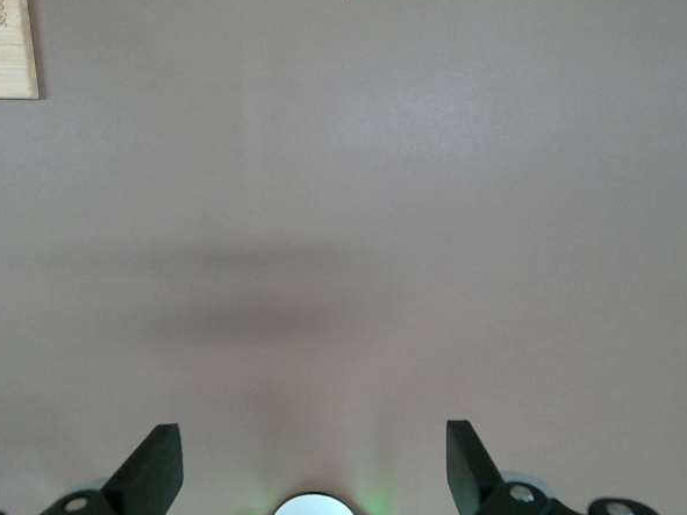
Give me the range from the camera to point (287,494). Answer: Estimated at 0.711 m.
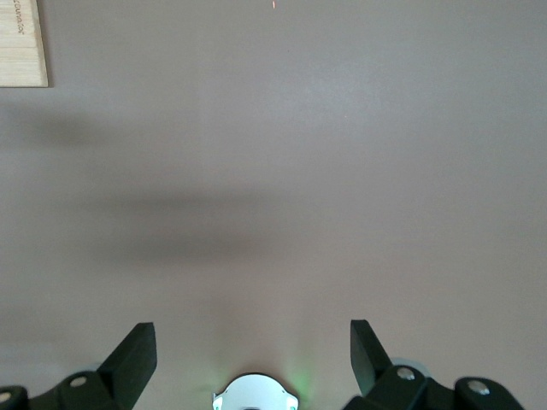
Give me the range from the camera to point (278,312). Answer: Estimated at 0.685 m.
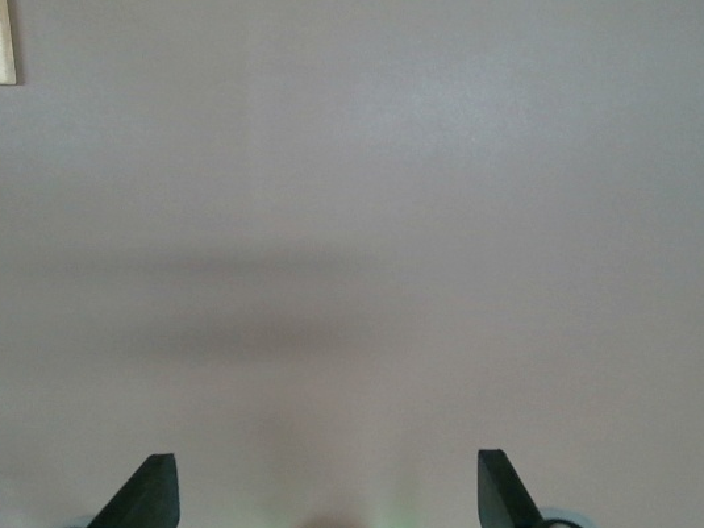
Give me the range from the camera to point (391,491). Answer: Estimated at 0.695 m.
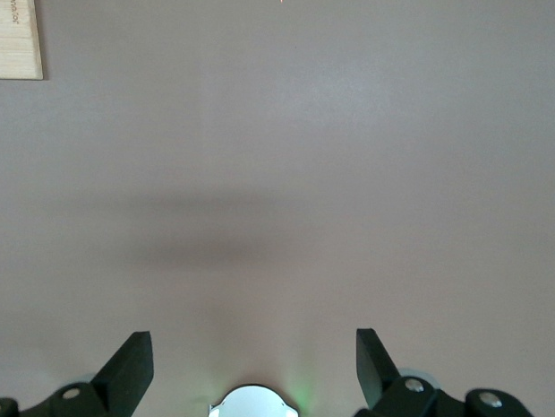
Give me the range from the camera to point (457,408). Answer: Estimated at 0.100 m.
